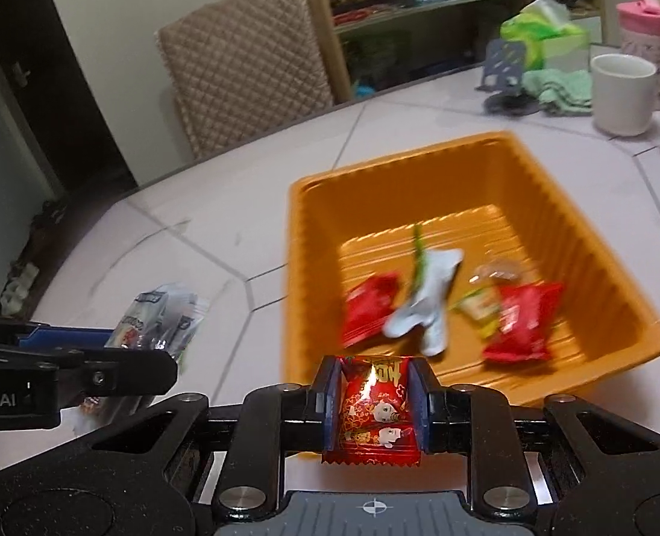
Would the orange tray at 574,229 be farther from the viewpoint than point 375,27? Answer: nope
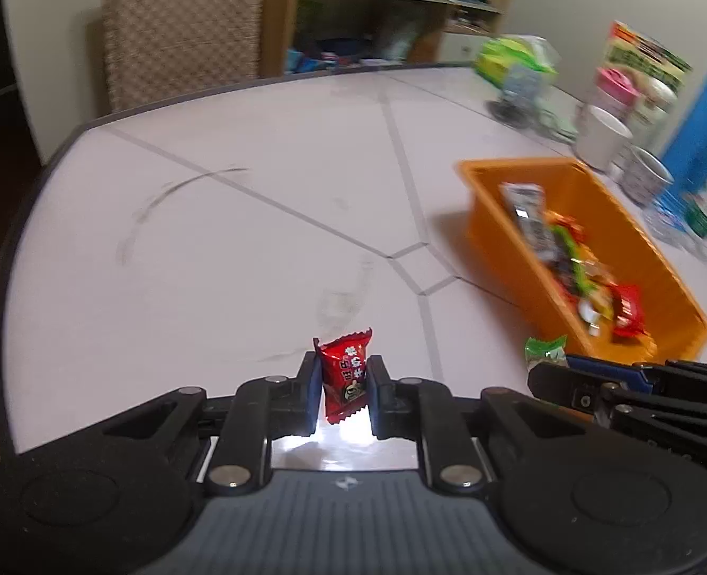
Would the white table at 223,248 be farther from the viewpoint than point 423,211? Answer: nope
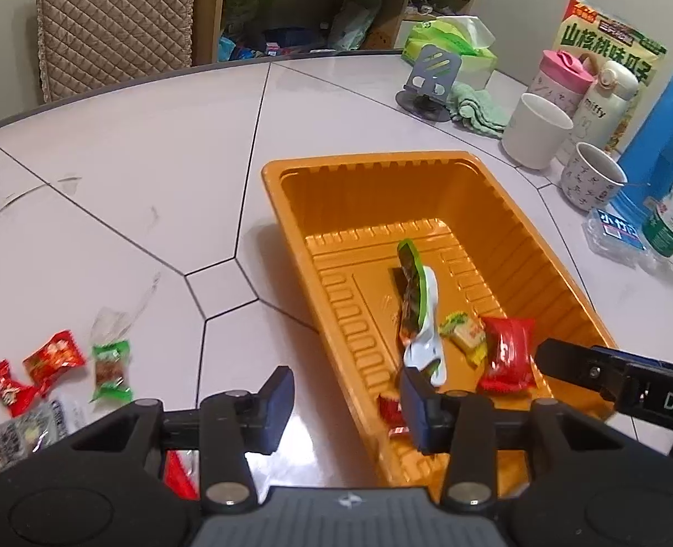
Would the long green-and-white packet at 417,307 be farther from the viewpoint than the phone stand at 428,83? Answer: nope
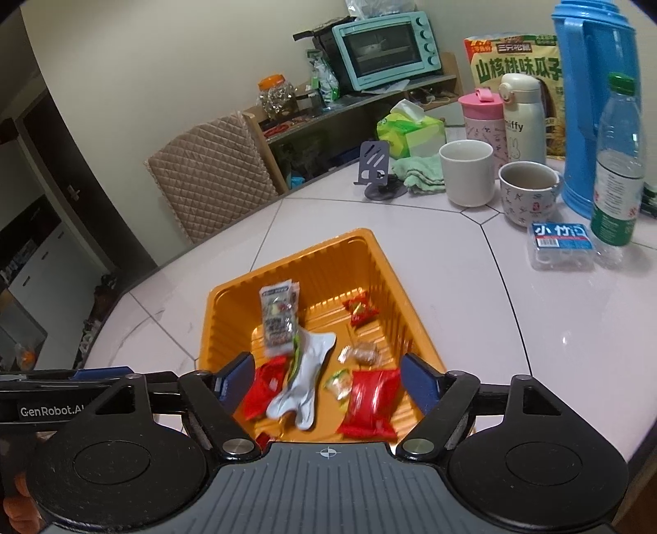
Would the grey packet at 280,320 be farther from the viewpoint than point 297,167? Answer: nope
